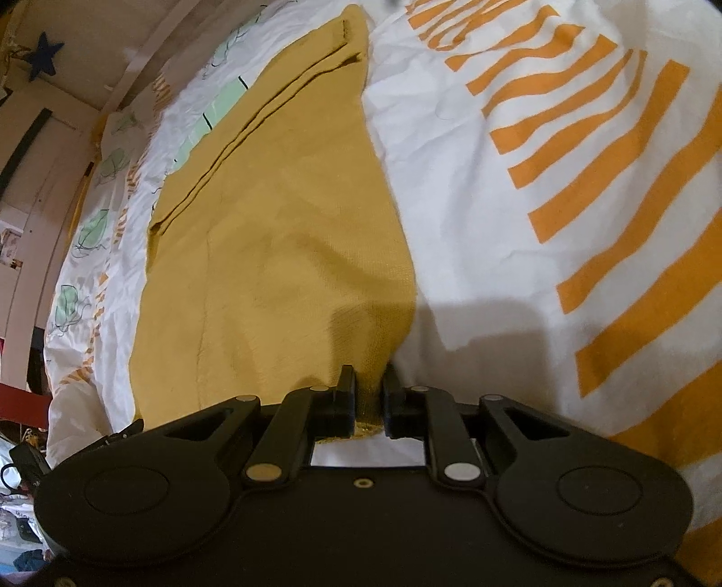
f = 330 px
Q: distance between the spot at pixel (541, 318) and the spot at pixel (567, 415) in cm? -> 3.8 centimetres
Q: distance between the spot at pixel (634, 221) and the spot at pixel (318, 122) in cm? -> 23.3 centimetres
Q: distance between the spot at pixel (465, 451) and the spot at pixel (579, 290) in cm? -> 7.8 centimetres
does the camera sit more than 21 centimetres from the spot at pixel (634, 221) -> no
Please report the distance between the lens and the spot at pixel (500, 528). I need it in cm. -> 4.3 centimetres
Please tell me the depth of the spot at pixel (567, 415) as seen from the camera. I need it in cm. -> 9.4 centimetres
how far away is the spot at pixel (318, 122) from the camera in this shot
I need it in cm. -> 24.5 centimetres
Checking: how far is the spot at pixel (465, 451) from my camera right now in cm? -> 6.5 centimetres
